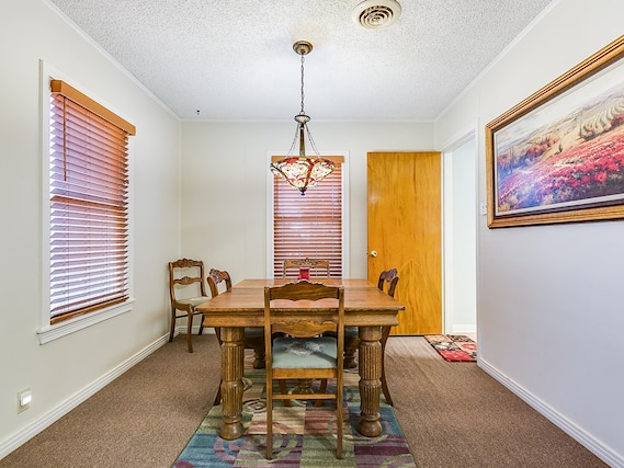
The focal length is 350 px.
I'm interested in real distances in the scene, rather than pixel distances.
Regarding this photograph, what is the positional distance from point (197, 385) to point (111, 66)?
266 cm

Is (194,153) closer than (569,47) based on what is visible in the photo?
No

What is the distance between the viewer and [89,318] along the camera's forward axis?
253 centimetres

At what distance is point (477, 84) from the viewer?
3167 millimetres

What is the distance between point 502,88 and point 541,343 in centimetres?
194

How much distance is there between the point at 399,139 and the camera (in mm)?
4269

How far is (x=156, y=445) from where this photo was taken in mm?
1923

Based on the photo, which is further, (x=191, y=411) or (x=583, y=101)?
(x=191, y=411)

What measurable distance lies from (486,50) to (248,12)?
1820mm

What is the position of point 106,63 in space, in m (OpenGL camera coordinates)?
(-1.64, 1.37, -2.79)

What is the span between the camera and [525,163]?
2.41m

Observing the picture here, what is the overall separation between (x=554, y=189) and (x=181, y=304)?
3.38 m

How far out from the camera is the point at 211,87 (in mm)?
3325

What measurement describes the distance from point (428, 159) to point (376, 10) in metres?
2.21

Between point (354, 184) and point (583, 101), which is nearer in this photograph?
point (583, 101)

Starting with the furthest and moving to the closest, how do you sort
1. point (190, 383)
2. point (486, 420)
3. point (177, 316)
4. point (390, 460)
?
point (177, 316) > point (190, 383) > point (486, 420) > point (390, 460)

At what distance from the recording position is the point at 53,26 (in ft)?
7.27

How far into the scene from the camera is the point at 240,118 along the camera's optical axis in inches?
165

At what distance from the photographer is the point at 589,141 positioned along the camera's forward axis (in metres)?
1.86

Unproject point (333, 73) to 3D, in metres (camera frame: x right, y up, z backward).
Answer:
(0.19, 1.41, -3.04)

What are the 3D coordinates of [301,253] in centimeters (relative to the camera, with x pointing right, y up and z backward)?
(-13, -24, -427)

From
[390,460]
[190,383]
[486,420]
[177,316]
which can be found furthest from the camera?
[177,316]

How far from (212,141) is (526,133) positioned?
10.9 feet
